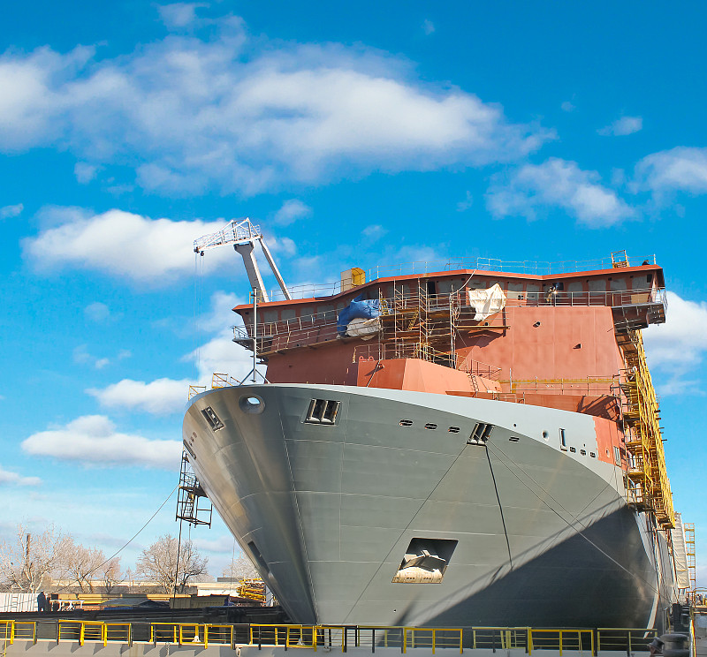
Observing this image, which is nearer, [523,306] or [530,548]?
[530,548]

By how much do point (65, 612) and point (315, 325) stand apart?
40.0ft

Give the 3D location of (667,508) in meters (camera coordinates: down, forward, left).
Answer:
(6.82, 28.00, -11.91)

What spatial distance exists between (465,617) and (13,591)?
48.4 meters

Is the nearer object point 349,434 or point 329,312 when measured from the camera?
point 349,434

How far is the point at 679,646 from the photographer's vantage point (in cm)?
1360

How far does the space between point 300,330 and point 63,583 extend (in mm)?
59945

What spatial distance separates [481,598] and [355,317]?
31.6ft

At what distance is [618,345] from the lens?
24484 millimetres

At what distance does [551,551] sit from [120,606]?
2421 centimetres

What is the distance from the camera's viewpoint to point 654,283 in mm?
24391

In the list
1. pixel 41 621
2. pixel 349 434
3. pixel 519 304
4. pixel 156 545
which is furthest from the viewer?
pixel 156 545

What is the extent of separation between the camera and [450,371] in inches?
788

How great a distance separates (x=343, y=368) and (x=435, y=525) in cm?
822

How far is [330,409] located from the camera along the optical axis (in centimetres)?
1588

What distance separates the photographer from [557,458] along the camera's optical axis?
17766 millimetres

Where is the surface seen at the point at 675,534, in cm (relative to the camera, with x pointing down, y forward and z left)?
(1214, 4347, -1895)

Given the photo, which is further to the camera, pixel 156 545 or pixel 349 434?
pixel 156 545

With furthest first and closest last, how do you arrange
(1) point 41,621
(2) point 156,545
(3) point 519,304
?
(2) point 156,545
(3) point 519,304
(1) point 41,621

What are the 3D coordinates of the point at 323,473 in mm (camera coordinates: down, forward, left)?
(3125, 15883, 636)

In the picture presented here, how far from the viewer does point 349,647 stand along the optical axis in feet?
50.2

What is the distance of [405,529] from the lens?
53.0ft

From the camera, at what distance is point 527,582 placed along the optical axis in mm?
17484
